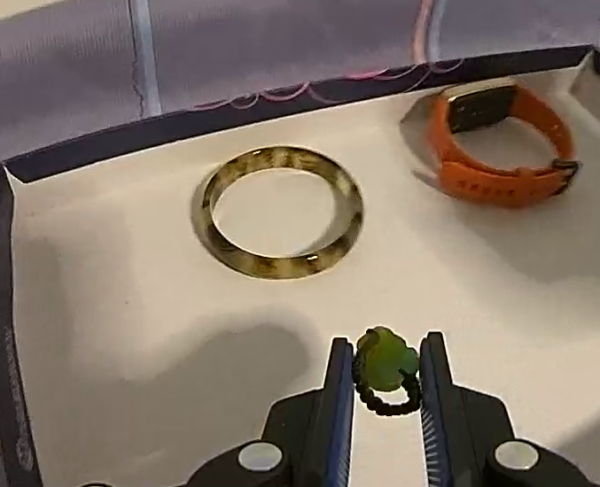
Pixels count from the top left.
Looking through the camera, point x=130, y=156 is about 0.210 m away.
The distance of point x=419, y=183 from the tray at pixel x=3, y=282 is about 0.166 m.
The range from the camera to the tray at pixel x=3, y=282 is 0.164 m.
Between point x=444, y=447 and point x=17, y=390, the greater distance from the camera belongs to point x=17, y=390.
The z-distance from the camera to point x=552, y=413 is 0.161 m.
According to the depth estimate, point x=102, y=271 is 0.194 m from the camera.
